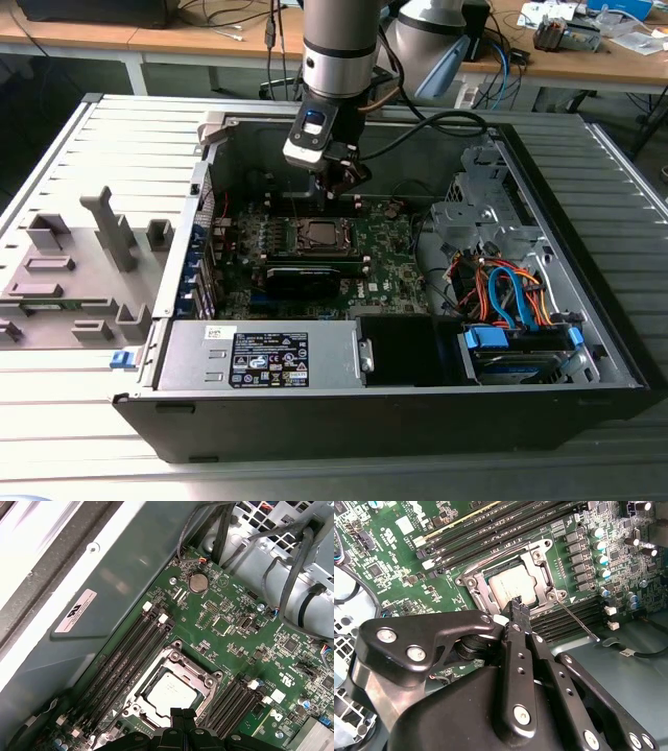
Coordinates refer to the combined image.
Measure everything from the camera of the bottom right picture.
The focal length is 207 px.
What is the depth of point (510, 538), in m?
0.19
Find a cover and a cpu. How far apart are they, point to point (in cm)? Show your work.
Cover: pixel (537, 569), depth ≈ 20.0 cm
Cpu: pixel (508, 587), depth ≈ 20.9 cm
Gap across the image ≈ 3.2 cm
Depth gap = 20.9 - 20.0 = 0.9 cm
Straight-line distance = sqrt(gap across the image^2 + depth gap^2) = sqrt(3.2^2 + 0.9^2) = 3.3 cm
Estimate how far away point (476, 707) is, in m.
0.07
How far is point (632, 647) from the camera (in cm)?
21.0
